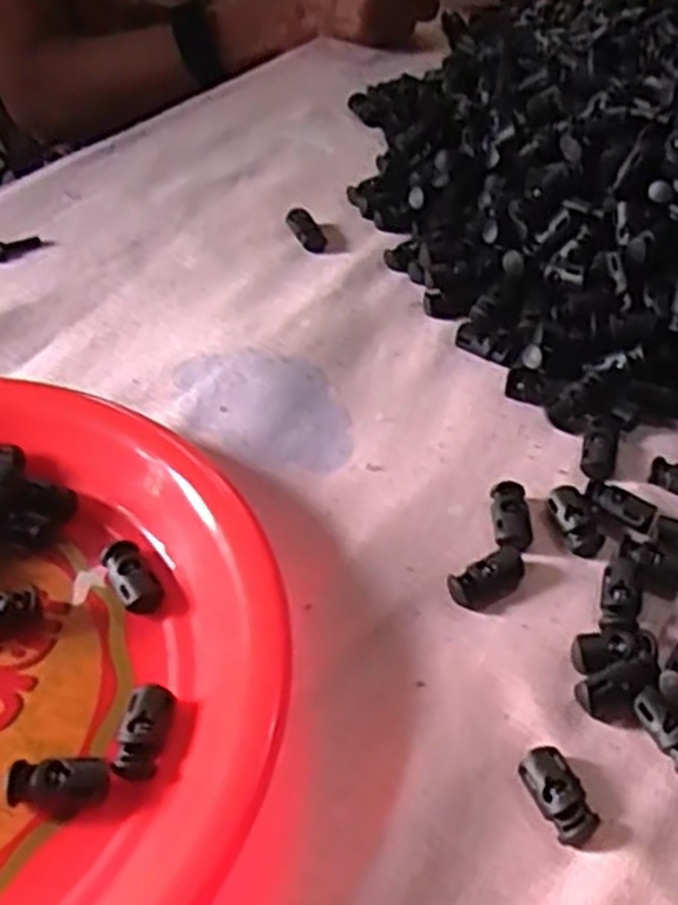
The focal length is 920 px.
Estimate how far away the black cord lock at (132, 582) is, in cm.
31.7
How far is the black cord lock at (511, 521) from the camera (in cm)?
34.7
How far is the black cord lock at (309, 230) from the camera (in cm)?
47.5
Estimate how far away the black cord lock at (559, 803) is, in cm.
27.5
